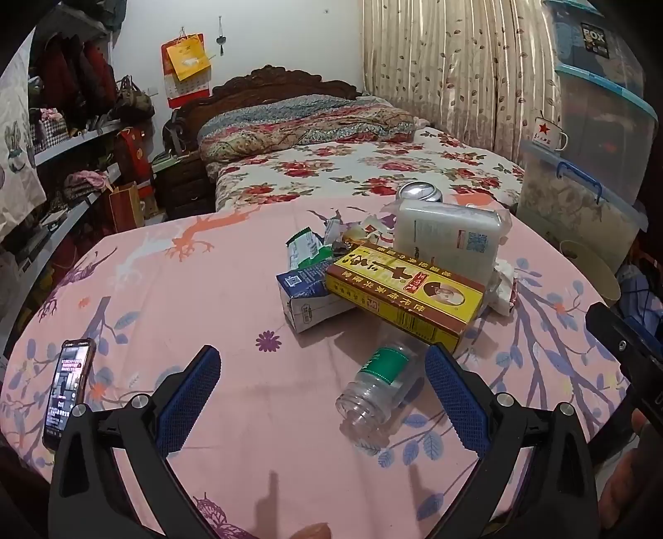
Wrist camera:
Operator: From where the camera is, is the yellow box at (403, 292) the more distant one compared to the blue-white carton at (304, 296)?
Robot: Nope
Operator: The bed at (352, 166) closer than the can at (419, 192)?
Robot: Nope
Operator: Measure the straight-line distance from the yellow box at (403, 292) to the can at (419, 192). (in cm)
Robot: I'd say 17.6 centimeters.
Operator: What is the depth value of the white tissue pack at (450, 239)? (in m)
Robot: Its depth is about 0.195 meters.
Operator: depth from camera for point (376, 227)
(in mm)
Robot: Roughly 411 millimeters.
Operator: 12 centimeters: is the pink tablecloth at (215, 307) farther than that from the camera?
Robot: Yep
